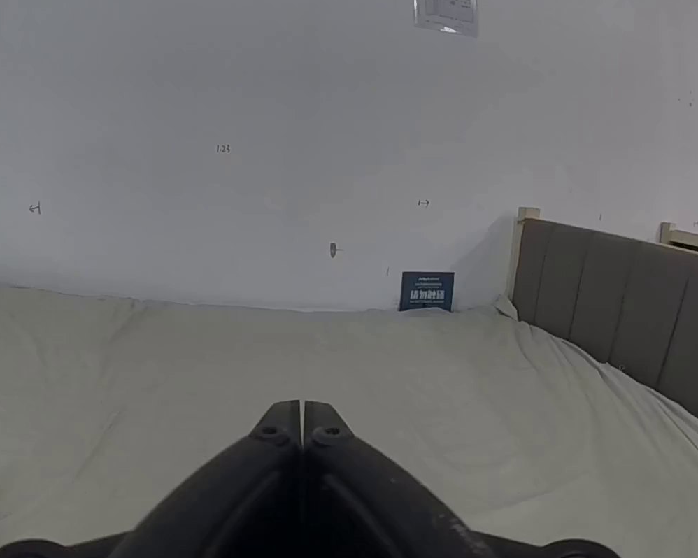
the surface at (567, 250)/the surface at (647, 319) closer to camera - the surface at (647, 319)
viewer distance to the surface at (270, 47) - 100 centimetres
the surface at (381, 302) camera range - 124 centimetres
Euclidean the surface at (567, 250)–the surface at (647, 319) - 32 centimetres
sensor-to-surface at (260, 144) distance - 107 centimetres
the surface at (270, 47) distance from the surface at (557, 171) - 104 centimetres
